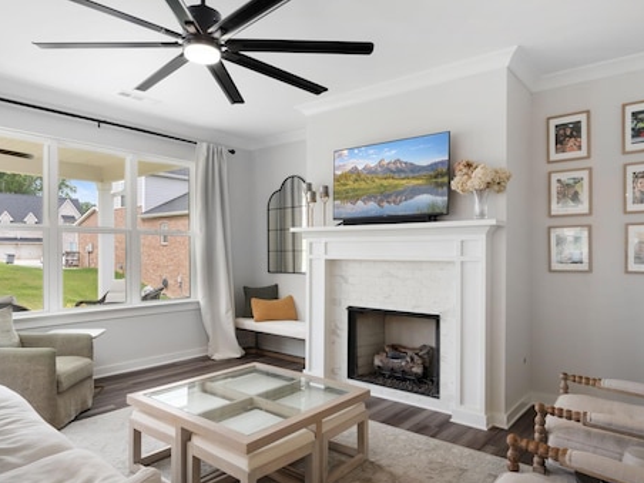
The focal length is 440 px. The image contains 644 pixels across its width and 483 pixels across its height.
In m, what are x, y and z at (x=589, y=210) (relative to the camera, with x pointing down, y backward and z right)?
(-0.24, -3.38, 2.04)

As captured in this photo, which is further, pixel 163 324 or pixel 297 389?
pixel 163 324

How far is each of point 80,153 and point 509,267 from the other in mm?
4094

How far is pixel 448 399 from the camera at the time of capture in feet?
11.1

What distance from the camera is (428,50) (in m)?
3.14

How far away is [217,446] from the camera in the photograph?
206 centimetres

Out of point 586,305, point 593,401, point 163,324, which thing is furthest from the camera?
point 163,324

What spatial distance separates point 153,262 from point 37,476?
367 centimetres

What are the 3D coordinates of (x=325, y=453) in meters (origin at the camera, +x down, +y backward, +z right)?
(1.12, -2.29, 0.02)

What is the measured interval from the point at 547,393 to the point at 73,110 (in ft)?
16.0

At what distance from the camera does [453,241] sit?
3300 millimetres

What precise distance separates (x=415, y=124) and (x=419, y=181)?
0.51 metres

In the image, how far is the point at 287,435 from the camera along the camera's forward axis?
2033 millimetres

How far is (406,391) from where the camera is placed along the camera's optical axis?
11.9 ft

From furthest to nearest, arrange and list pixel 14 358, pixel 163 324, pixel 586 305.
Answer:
pixel 163 324 → pixel 586 305 → pixel 14 358

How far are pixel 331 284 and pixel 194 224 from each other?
2.03 m

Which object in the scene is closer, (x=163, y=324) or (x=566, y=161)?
(x=566, y=161)

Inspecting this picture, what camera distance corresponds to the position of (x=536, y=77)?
11.7 ft

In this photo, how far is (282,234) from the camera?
546cm

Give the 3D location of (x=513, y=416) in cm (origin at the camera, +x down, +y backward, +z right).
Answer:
(130, -324, 142)

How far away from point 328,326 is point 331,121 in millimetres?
1940

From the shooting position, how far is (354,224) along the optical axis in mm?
3921

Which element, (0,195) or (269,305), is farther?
(269,305)
